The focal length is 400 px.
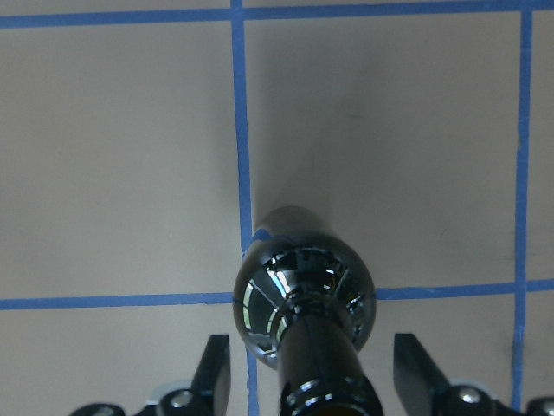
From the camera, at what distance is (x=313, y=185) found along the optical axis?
344mm

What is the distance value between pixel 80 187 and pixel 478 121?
34.4 cm

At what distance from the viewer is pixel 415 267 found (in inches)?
13.92

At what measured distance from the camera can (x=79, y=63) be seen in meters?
0.33

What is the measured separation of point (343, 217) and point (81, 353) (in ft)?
0.86

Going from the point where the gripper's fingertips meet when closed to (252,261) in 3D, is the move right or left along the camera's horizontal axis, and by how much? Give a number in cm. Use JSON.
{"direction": "left", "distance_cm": 2.6}

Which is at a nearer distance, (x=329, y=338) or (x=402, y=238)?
(x=329, y=338)

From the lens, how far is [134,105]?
33.4 cm

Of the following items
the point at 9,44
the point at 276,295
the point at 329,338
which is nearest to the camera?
the point at 329,338

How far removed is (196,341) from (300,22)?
28.9cm

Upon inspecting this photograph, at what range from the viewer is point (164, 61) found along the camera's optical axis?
1.085ft

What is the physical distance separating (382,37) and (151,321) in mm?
314

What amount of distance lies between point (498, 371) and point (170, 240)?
32.0cm

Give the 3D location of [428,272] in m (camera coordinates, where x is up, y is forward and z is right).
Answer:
(-0.058, 0.354, 0.130)

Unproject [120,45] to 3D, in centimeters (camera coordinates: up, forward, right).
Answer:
(13.3, 32.8, -13.2)

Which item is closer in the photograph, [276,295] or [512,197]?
[276,295]

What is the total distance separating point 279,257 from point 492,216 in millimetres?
247

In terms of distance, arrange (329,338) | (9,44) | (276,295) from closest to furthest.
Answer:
(329,338), (276,295), (9,44)

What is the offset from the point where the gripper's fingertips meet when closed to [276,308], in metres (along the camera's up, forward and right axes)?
(0.014, 0.016, -0.014)

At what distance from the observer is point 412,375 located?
12.8 centimetres

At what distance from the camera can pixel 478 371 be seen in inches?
14.37

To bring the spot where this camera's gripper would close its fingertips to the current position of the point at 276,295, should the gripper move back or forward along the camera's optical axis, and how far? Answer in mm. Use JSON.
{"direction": "forward", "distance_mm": 19}

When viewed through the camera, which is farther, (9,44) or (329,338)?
(9,44)

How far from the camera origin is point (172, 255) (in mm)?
349

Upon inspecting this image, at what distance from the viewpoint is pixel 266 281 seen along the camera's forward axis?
0.604 ft

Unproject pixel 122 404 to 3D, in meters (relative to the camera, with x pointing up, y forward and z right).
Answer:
(-0.179, 0.363, -0.144)

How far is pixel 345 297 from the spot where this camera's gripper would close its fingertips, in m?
0.03
